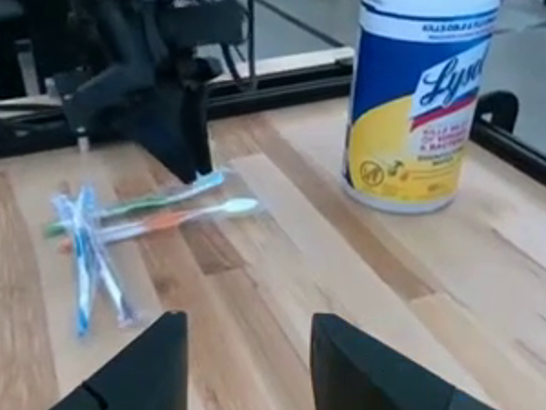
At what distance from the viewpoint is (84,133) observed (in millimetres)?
673

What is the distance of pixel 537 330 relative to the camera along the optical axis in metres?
0.447

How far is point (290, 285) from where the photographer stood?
48.1 centimetres

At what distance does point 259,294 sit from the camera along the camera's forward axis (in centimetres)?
47.0

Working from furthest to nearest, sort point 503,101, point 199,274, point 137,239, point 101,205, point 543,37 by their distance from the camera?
point 543,37 > point 503,101 > point 101,205 > point 137,239 > point 199,274

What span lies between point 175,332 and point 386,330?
367 millimetres

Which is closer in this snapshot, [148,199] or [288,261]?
[288,261]

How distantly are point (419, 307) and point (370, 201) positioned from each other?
139 mm

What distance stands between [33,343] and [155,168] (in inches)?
10.73

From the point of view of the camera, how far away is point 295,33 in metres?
4.022

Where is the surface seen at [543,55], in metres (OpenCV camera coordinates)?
(1.576, -0.875, 3.775)

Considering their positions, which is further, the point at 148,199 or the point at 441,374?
the point at 148,199

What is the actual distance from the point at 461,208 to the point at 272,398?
0.294m

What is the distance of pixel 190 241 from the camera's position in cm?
52.8

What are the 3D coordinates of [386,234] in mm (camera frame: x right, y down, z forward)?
(99, 27, 545)

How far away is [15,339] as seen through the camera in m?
0.414

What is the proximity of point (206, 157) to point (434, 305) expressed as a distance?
0.221 meters

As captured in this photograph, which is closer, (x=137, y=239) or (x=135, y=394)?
(x=135, y=394)

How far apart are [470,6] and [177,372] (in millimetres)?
461

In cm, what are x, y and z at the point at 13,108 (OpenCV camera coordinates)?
(-33.1, -12.4, 72.5)

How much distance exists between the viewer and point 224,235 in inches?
21.08

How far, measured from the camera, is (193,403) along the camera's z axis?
37.5 centimetres

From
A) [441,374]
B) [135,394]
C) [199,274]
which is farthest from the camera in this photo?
[199,274]
